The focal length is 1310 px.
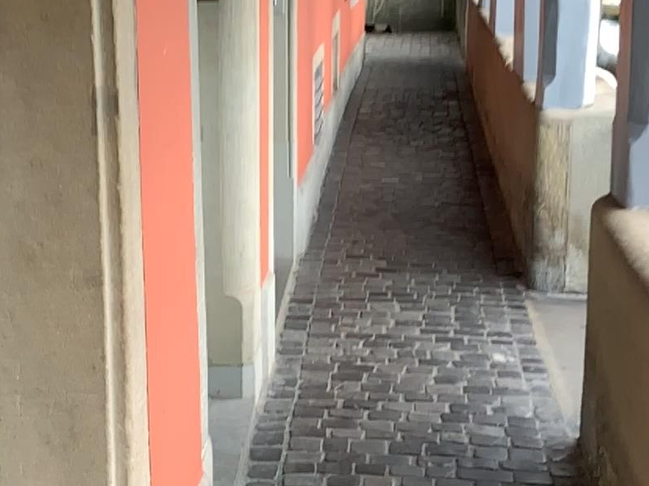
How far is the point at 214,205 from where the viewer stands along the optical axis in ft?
11.6

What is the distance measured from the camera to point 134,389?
2.03 metres

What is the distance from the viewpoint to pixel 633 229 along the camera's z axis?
3277 millimetres

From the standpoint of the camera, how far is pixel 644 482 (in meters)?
2.79

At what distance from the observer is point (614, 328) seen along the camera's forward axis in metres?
3.23

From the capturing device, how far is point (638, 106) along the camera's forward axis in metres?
3.44

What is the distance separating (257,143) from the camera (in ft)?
13.7

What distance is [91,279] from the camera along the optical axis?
1.94 m

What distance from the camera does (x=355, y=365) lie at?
15.0 ft
